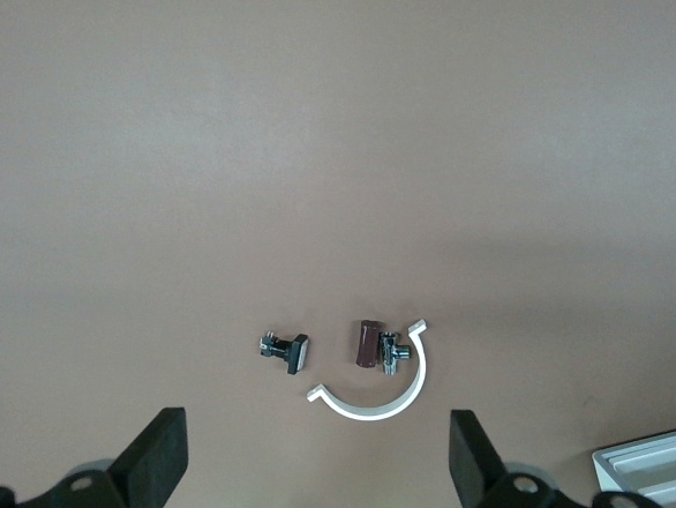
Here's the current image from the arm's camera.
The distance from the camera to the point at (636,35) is 21.8 inches.
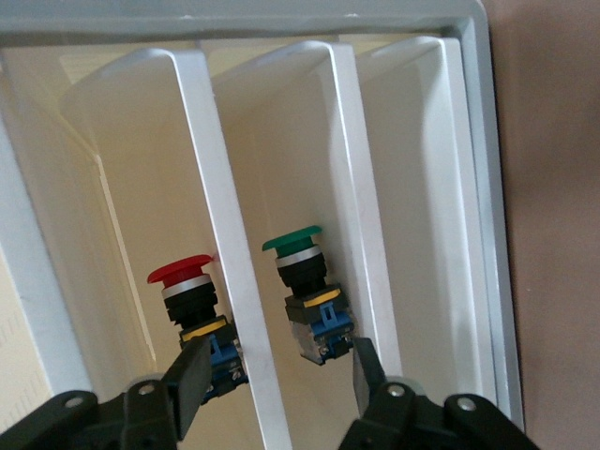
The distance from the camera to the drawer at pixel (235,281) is 5.7 inches.
